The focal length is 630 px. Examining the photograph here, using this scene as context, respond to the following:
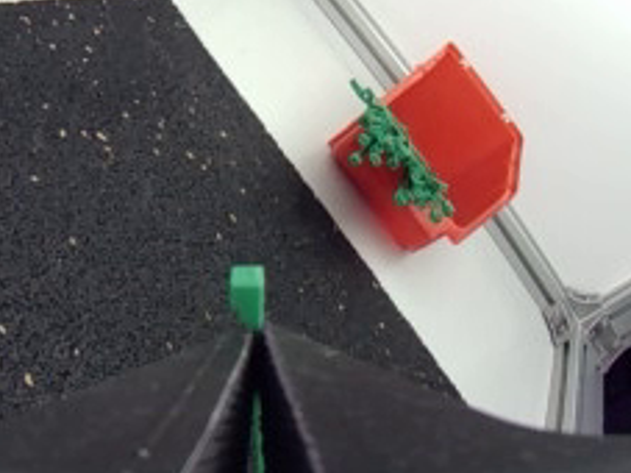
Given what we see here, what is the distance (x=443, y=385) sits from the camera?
517 millimetres

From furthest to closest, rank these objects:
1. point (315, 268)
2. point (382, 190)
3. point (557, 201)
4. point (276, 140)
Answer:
1. point (557, 201)
2. point (382, 190)
3. point (276, 140)
4. point (315, 268)

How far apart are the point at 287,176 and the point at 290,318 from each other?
0.435 ft

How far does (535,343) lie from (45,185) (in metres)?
0.646

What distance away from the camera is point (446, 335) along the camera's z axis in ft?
1.944

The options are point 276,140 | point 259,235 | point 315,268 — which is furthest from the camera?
point 276,140

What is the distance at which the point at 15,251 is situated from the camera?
0.276m

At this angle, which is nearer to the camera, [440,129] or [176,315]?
[176,315]

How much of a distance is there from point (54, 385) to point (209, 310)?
0.115 meters

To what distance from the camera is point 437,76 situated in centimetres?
70.3

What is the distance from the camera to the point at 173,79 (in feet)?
1.469

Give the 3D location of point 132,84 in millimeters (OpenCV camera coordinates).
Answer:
(-125, -103, 408)

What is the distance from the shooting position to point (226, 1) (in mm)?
611

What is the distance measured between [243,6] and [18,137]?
385 millimetres

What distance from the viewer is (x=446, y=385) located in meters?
0.521

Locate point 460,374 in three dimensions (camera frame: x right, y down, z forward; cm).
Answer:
(13.7, 13.1, 57.7)

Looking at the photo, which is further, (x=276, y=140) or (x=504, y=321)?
(x=504, y=321)

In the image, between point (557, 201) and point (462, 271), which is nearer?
point (462, 271)

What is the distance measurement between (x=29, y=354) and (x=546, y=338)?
28.10 inches

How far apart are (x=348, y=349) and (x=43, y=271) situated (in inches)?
8.97

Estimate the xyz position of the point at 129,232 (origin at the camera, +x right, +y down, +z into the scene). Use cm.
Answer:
(-10.3, -0.1, 34.1)

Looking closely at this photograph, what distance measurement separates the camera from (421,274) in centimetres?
62.0

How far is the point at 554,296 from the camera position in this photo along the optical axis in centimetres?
84.0
